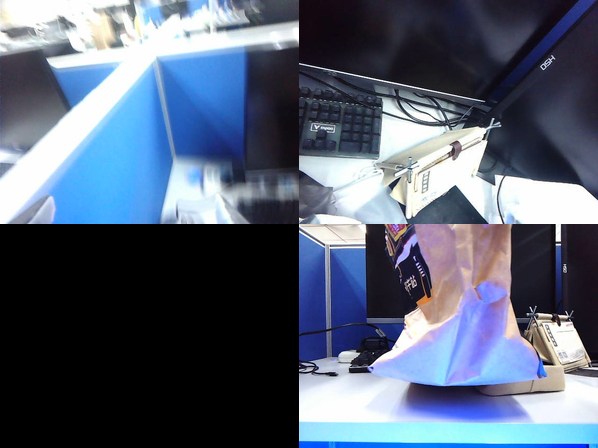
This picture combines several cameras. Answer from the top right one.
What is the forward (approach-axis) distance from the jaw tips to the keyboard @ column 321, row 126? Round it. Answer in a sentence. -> Ignoring sideways offset, the keyboard @ column 321, row 126 is ahead of the fingertips along the tool axis by 13 in.
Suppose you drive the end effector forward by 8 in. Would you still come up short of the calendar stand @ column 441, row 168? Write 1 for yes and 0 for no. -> 1
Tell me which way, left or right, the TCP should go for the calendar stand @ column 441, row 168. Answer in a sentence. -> To reach the calendar stand @ column 441, row 168, the hand has to go right.
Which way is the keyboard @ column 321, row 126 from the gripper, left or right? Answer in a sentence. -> To line up with the keyboard @ column 321, row 126, the gripper must shift left.
